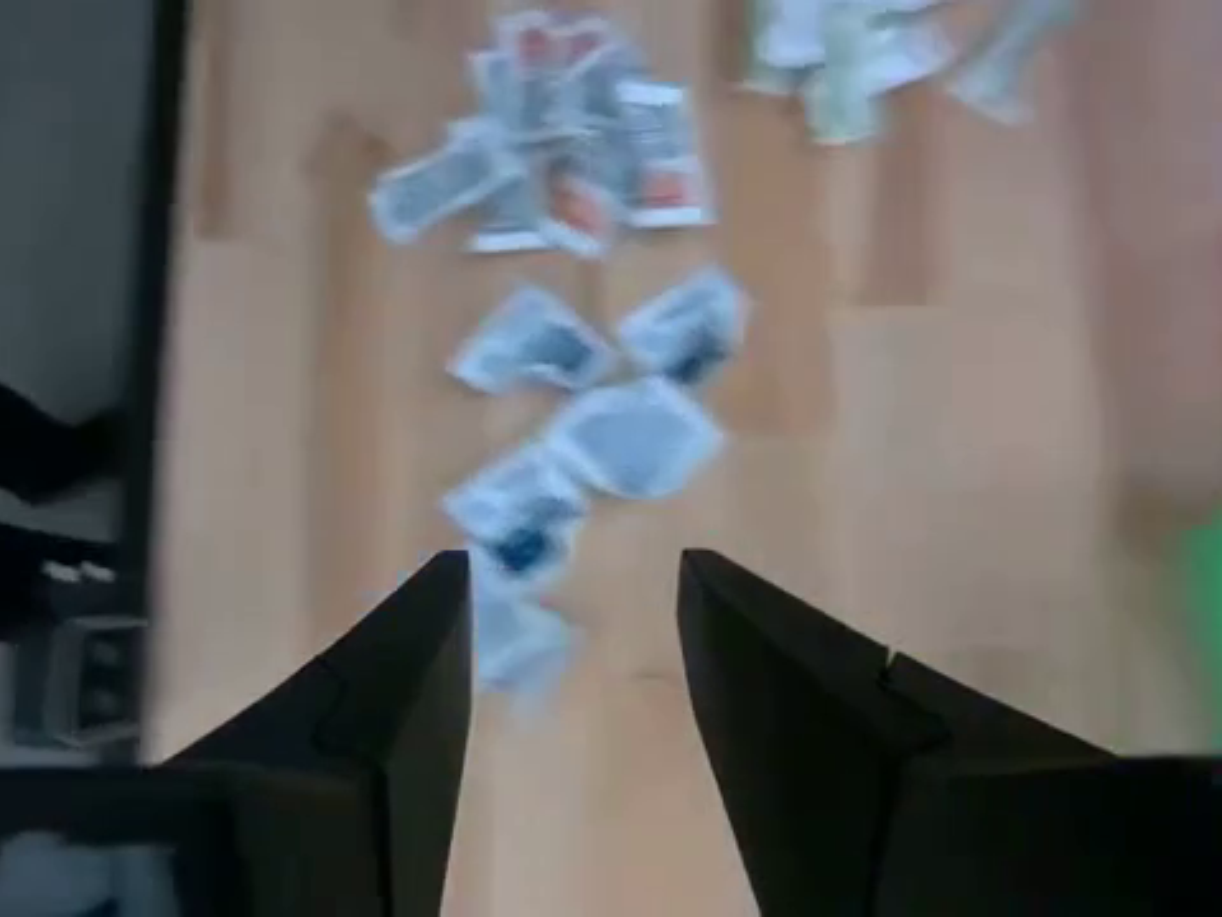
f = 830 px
Input: width of the white packet at (635, 436)?
A: 8.8 cm B: 5.0 cm
Output: B
Input: Estimate how far from the lens the white packet at (635, 436) is.
A: 31.9 cm B: 20.3 cm
Output: A
